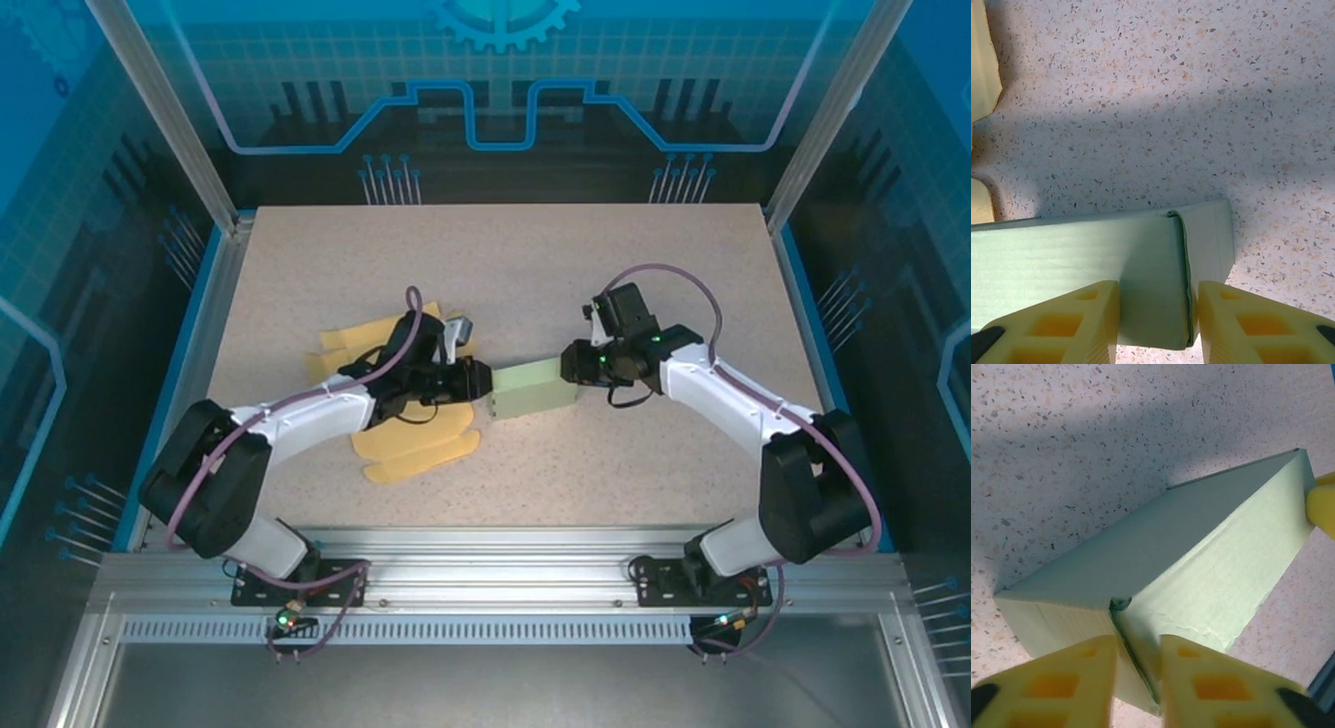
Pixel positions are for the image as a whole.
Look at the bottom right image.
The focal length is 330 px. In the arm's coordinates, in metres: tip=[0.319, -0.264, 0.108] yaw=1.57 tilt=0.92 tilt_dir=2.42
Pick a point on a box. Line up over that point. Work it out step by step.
Box: pixel (1198, 550)
Where the gripper would land: (1136, 652)
Error right in the image ≈ 0.023 m
Error up in the image ≈ 0.031 m
Image right, in the arm's axes = (cos(yaw), sin(yaw)) = (cos(1.57), sin(1.57)) = (0.001, 1.000)
Image up, in the arm's axes = (-sin(yaw), cos(yaw)) = (-1.000, 0.001)
Move = error right × image right + error up × image up = 0.023 × (0.001, 1.000) + 0.031 × (-1.000, 0.001) = (-0.031, 0.023) m
Target = tip + move = (0.319, -0.264) + (-0.031, 0.023) = (0.288, -0.241) m
Length of the move = √((-0.031)² + 0.023²) = 0.039 m
Lined up already (within 0.02 m)? 0.039 ≥ 0.02, so no
